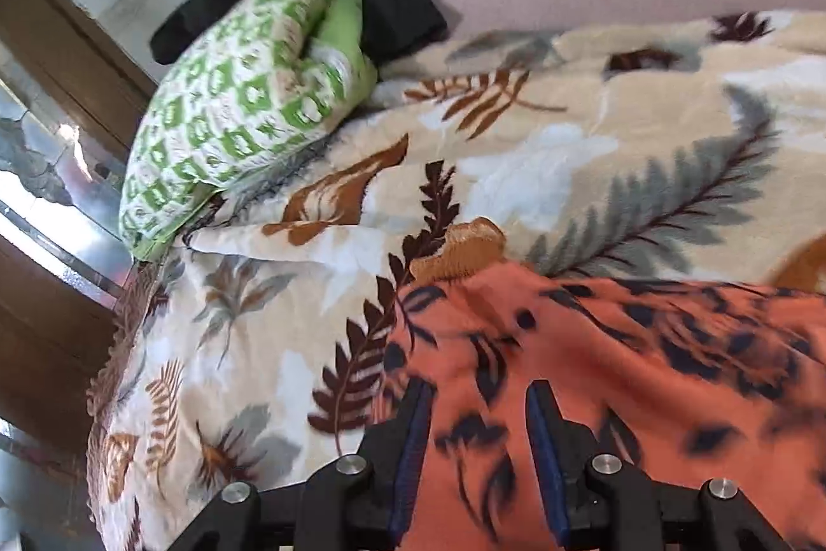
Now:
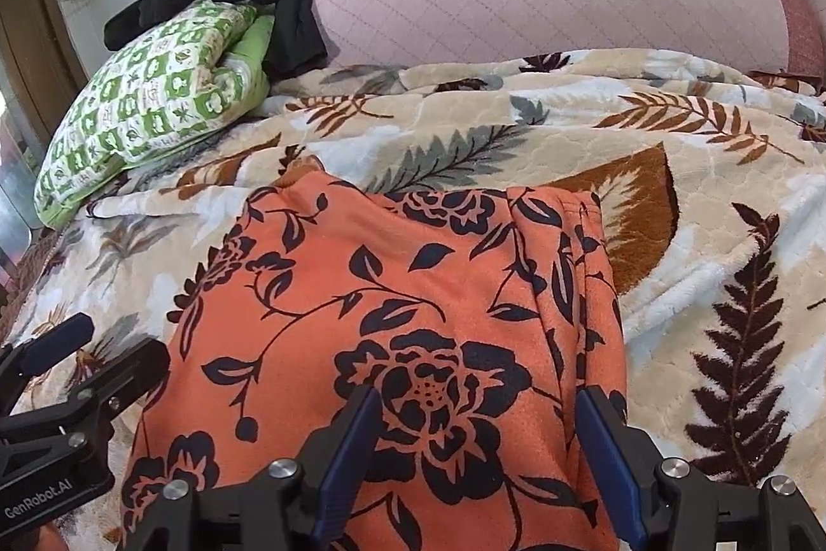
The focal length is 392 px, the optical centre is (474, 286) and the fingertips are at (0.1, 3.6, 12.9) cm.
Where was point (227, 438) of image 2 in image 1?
out of view
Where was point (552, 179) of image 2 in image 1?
[814, 236]
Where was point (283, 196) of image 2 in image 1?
[457, 301]
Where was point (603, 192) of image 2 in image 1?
out of view
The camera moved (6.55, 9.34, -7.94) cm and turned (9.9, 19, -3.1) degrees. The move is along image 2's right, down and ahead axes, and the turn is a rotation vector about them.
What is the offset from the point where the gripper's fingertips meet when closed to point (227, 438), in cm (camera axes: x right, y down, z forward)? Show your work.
Match in image 1: out of view, so can't triangulate
Depth: about 12.6 cm
Right of the camera: about -10.0 cm
Down from the camera: about 6.1 cm
Offset = (right, down, depth) - fingertips = (-10.0, 6.1, 12.6) - (0.1, 3.6, 12.9) = (-10.1, 2.5, -0.3) cm
Would closing now pinch that exact spot? no
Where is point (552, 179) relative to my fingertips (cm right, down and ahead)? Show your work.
Match in image 1: (814, 236)
Lens distortion: significant, but it mostly cancels in the depth
Corrected for the turn = (814, 236) rotated by (-9.9, -19, 3.1) degrees = (631, 319)
Disparity in y = 319 - 179 = 140 px
Pixels from centre = 319 - 286 = 33 px
Depth = (focal length * move down - pixels from centre * move ahead) / disparity = (392 * 9.34 - 33 * (-7.94)) / 140 = (3661.28 - (-262.02)) / 140 = 3923.3 / 140 = 28.0 cm
Right of the camera: about 5.8 cm
Down from the camera: about -7.9 cm
Offset = (right, down, depth) - fingertips = (5.8, -7.9, 28.0) - (0.1, 3.6, 12.9) = (5.7, -11.5, 15.1) cm
Would closing now pinch that exact spot? no
